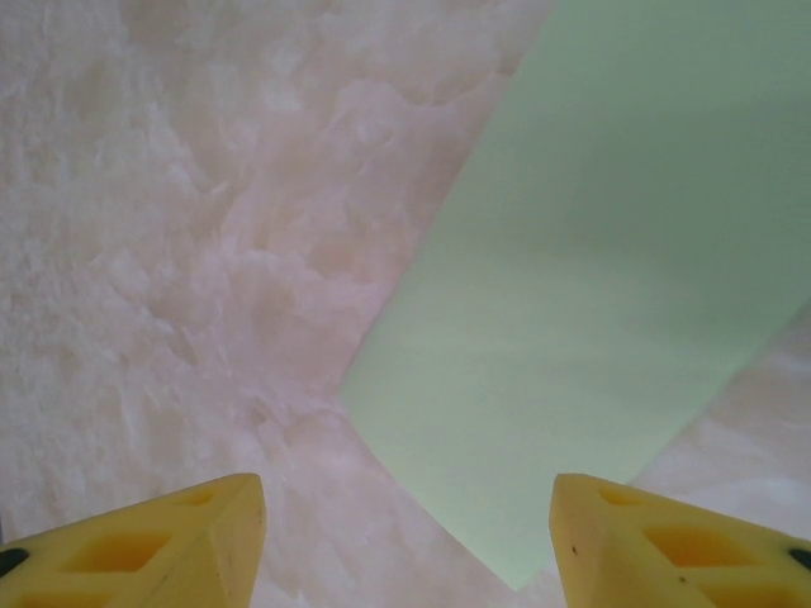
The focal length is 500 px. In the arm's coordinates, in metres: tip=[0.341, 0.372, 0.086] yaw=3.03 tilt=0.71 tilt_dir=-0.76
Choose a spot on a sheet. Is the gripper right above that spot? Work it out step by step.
Sheet: at (608, 279)
Spot straight below the gripper: (540, 414)
Offset right in the image ≈ 0.021 m
Offset up in the image ≈ 0.042 m
Image right, in the arm's axes = (cos(yaw), sin(yaw)) = (cos(3.03), sin(3.03)) = (-0.994, 0.111)
Image up, in the arm's axes = (-sin(yaw), cos(yaw)) = (-0.111, -0.994)
Move = offset right × image right + offset up × image up = 0.021 × (-0.994, 0.111) + 0.042 × (-0.111, -0.994) = (-0.026, -0.039) m
Target = tip + move = (0.341, 0.372) + (-0.026, -0.039) = (0.315, 0.333) m
Length of the move = √((-0.026)² + (-0.039)²) = 0.047 m
Lined up (within 0.02 m)? 0.047 ≥ 0.02, so no
